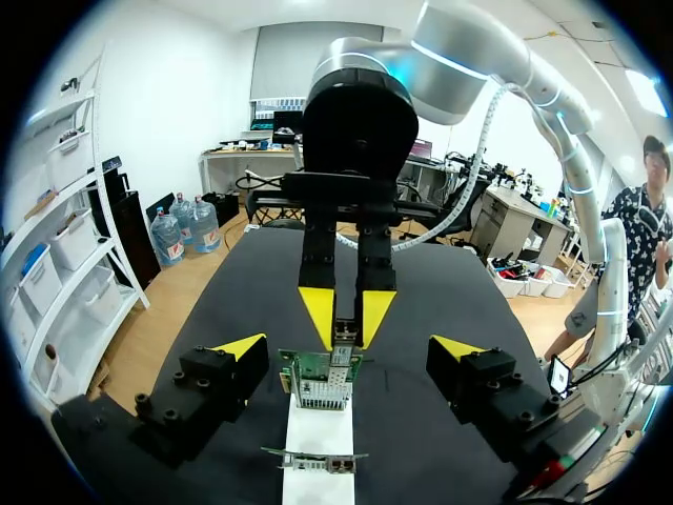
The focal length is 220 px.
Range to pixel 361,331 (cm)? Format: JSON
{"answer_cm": 13.7}
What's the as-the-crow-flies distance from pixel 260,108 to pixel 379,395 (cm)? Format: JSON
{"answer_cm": 347.1}
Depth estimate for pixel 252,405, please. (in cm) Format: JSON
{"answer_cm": 22.4}
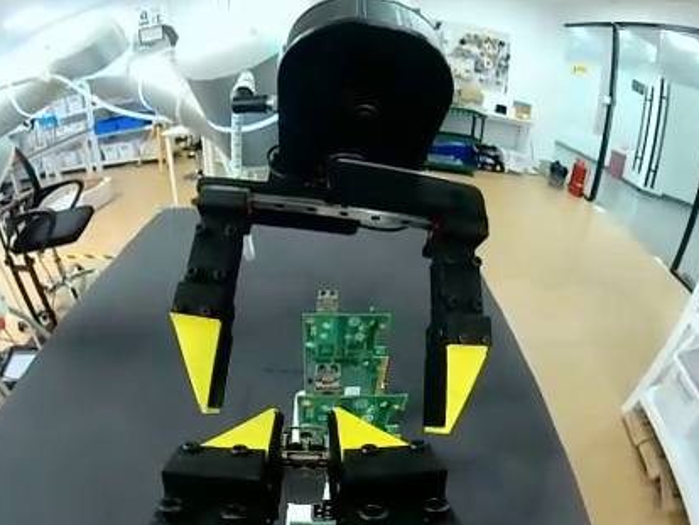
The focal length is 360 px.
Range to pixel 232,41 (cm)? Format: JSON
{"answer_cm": 23.2}
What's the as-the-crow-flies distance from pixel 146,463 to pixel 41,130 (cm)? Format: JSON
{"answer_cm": 349.8}
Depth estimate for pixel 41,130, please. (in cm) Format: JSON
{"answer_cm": 216.6}
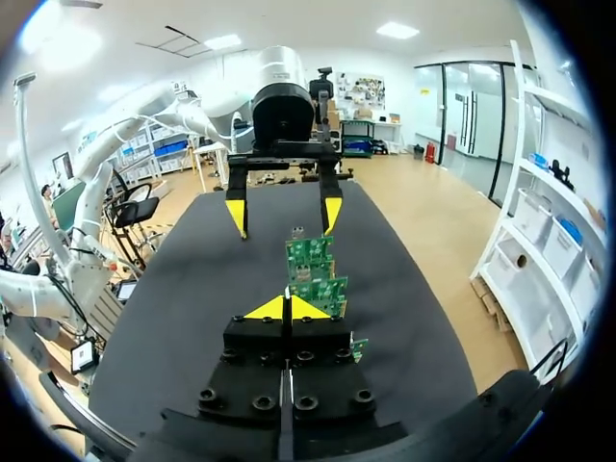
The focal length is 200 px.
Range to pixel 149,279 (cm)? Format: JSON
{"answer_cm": 41.2}
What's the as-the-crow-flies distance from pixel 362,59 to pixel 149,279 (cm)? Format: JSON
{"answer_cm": 480.3}
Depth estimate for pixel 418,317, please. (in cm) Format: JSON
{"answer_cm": 28.6}
